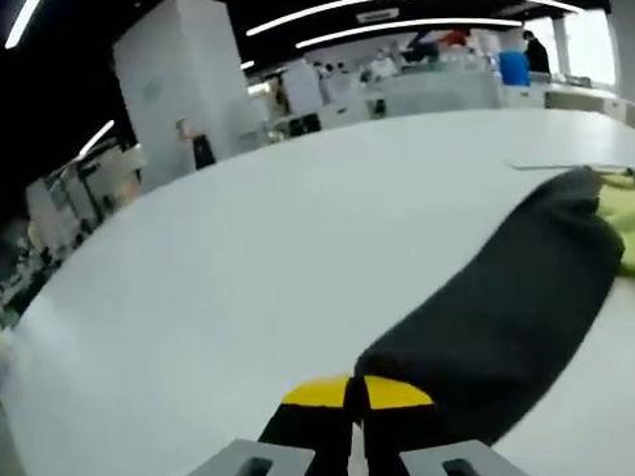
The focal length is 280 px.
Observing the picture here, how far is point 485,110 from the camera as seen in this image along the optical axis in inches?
31.29

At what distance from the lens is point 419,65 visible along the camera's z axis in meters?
4.412

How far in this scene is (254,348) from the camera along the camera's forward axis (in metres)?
0.209

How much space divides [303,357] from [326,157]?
0.538 meters

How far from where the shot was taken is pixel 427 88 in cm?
86.4

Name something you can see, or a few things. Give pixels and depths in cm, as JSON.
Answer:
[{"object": "white pillar", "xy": [180, 85], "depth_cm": 209.5}, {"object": "dark grey sleeve", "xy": [506, 311], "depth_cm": 14.9}, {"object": "white table", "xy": [224, 253], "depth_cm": 37.2}]

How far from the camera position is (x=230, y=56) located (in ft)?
8.368

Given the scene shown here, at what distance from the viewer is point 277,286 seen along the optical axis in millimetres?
272

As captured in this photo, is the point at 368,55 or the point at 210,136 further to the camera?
the point at 368,55

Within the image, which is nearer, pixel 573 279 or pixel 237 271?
pixel 573 279

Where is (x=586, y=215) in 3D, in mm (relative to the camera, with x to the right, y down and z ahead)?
(266, -31, 179)

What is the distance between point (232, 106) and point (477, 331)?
2.990 metres

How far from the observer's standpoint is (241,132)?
255.9 cm

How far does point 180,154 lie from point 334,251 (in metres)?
1.253

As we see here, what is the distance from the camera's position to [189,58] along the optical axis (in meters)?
1.957

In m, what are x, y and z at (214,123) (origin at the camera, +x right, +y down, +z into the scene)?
(-0.978, -1.068, 2.303)

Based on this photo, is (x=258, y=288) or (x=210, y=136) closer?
(x=258, y=288)

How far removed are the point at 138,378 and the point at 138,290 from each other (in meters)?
0.206
